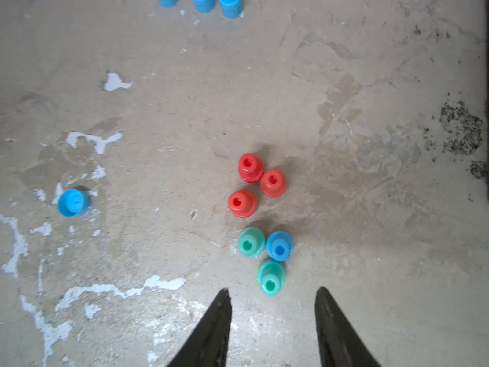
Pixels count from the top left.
To push the red cap seen at (x=273, y=181) closer to the blue cap seen at (x=74, y=200), which way in the camera image should the gripper shove it, left or right? left
If the blue cap seen at (x=74, y=200) were dragged vertically to the bottom of the photo, would the bottom-left quarter contain it? yes
